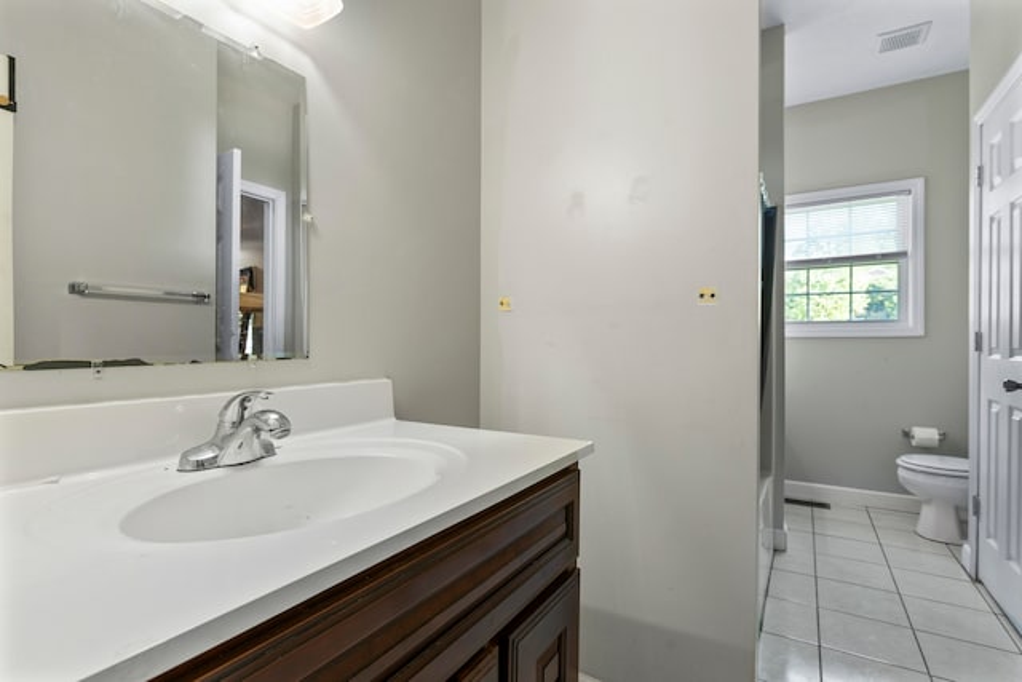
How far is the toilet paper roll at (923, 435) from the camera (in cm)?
301.2
